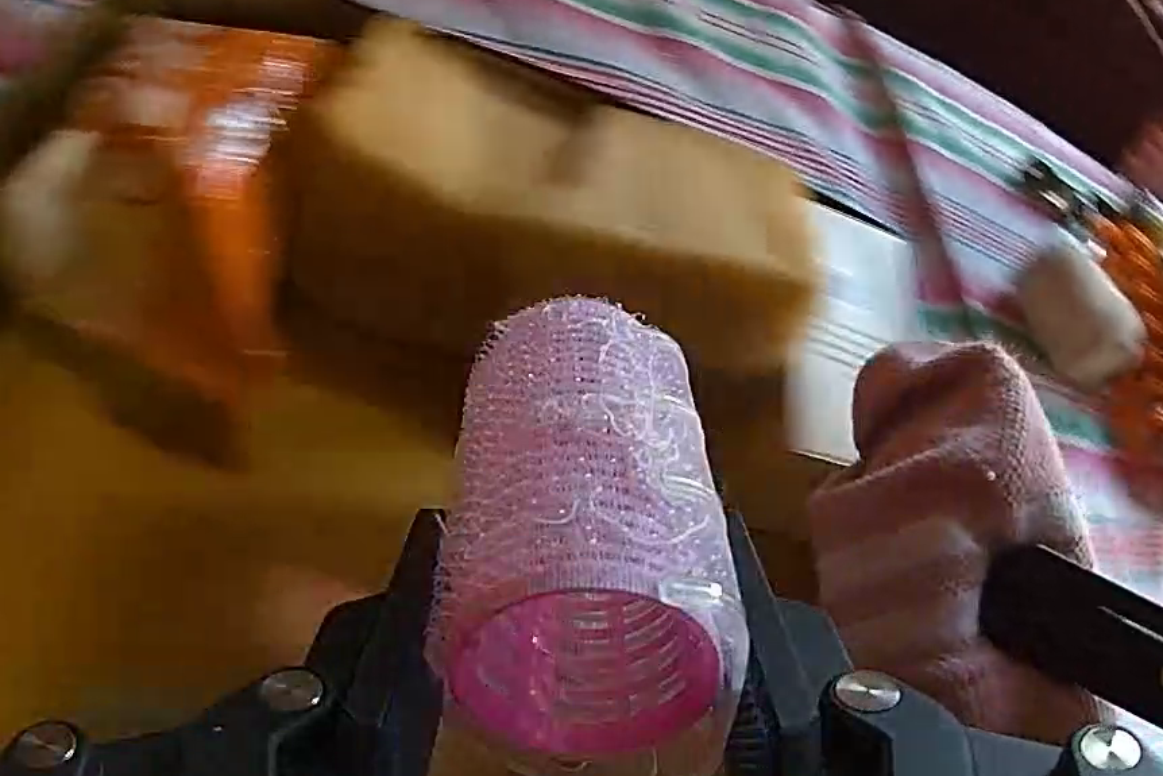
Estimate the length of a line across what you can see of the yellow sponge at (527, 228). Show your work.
Physical span ~ 13.7 cm
Opposite edges: (287, 139), (801, 329)
Span in pixels = sqrt((801 - 287)**2 + (329 - 139)**2) = 548 px
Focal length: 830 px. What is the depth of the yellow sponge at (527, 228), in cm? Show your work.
Distance from the camera = focal length * physical span / span in pixels = 830 * 13.7 / 548 = 20.8 cm
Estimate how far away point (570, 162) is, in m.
0.22
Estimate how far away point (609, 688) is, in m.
0.09
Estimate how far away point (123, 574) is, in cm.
17.3
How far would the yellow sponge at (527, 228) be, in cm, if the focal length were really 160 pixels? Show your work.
Distance from the camera = focal length * physical span / span in pixels = 160 * 13.7 / 548 = 4.0 cm
